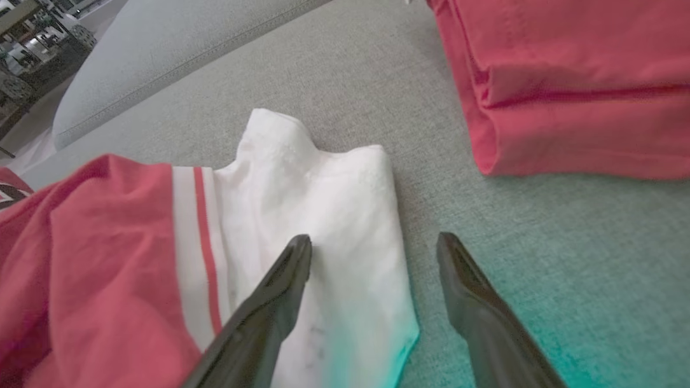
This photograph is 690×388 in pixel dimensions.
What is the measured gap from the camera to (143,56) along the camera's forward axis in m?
0.50

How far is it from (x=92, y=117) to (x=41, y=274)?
0.49 m

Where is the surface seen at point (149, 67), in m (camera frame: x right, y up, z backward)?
(-0.287, 0.185, -0.489)

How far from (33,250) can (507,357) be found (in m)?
0.16

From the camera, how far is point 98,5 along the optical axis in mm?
3192

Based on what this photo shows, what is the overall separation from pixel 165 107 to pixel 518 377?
30.7cm

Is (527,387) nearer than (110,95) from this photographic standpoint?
Yes

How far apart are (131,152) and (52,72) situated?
2.87 meters

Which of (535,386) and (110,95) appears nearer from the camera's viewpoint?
(535,386)

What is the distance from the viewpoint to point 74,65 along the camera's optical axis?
225.3 centimetres

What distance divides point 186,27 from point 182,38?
0.02 meters

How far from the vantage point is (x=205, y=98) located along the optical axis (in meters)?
0.26

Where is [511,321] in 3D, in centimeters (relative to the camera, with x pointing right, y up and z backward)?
(3.8, -2.9, -6.7)

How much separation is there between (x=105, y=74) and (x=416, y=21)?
529mm

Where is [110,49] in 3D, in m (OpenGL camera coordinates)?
(-0.400, 0.246, -0.570)

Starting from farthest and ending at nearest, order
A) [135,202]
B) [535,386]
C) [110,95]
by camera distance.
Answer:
1. [110,95]
2. [135,202]
3. [535,386]

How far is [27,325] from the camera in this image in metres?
0.11

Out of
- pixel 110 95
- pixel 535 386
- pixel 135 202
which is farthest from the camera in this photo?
pixel 110 95

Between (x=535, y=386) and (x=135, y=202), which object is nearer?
(x=535, y=386)

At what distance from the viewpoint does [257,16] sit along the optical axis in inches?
18.27

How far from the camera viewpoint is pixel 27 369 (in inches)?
4.25

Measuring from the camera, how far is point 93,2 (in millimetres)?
3190

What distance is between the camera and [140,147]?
0.816 ft
